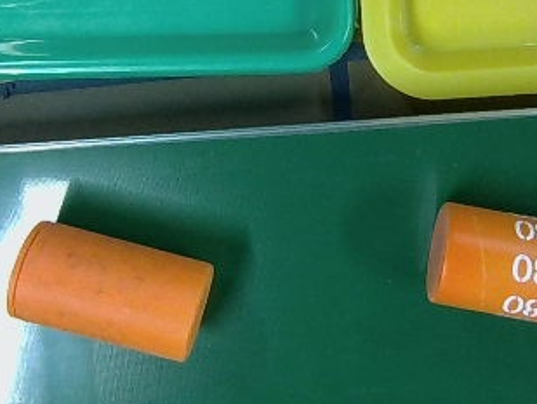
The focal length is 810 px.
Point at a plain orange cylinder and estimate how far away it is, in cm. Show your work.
Pixel: (80, 281)
Opposite edges: (16, 264), (202, 314)
Apparent span = √((202 − 16)² + (314 − 264)²) = 193 px
Actual span ≈ 8.7 cm
Distance from the camera = focal length × actual span ÷ apparent span = 810 × 8.7 ÷ 193 = 36.5 cm
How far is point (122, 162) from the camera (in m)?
0.381
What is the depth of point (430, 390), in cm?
39.7
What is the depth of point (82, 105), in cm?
44.4
